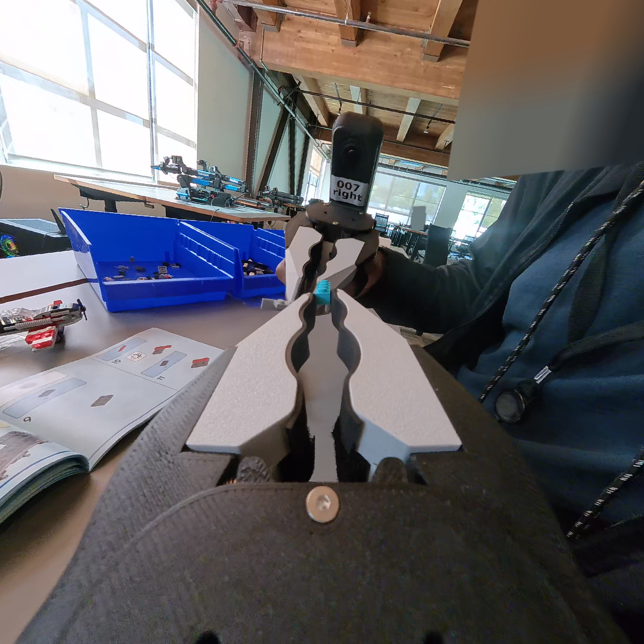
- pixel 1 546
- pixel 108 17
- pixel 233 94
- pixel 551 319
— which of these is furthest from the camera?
pixel 233 94

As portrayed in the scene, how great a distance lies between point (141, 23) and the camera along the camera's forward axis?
2.77 meters

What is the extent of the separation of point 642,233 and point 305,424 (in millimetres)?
314

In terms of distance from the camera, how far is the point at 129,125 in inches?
115.56

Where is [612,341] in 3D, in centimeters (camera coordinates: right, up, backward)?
(21.1, -1.4, -19.6)

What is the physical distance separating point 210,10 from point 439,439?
4974 millimetres

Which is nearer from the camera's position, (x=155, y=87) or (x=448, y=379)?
(x=448, y=379)

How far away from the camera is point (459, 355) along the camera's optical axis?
0.42 m

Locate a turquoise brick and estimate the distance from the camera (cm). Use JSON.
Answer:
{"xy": [323, 291], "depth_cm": 14.8}

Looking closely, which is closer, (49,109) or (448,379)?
(448,379)

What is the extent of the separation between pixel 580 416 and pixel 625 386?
1.57 inches

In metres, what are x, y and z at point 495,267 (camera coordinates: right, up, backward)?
(0.235, 0.074, -0.366)

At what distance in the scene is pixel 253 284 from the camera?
542 mm

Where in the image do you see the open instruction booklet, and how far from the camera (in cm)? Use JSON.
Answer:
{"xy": [91, 386], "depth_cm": 26.5}

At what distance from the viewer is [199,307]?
0.48 metres

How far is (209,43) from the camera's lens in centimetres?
366.3

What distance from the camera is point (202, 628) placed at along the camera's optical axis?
38mm

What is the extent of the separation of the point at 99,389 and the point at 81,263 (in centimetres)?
34.6

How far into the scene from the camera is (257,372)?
0.09m

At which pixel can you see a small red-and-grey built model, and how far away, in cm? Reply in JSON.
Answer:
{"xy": [42, 322], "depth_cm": 30.5}
